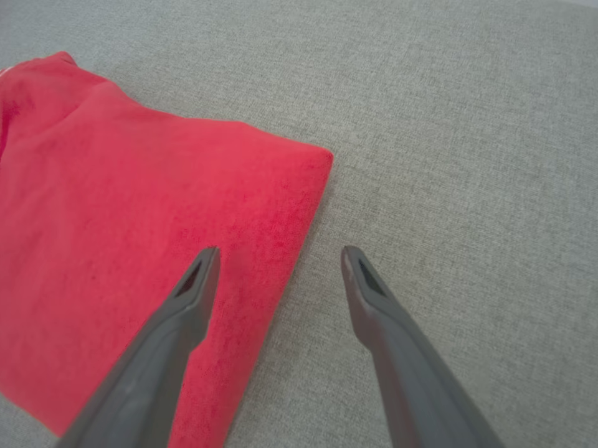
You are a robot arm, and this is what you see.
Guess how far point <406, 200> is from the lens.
Roughly 14.4 cm from the viewpoint.
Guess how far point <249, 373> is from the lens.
Roughly 12.3 cm from the viewpoint.
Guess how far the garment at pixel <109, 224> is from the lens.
Roughly 13.1 cm from the viewpoint.
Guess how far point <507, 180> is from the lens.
Roughly 14.3 cm from the viewpoint.
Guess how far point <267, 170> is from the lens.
Roughly 12.5 cm from the viewpoint.
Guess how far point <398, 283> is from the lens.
Roughly 13.2 cm from the viewpoint.
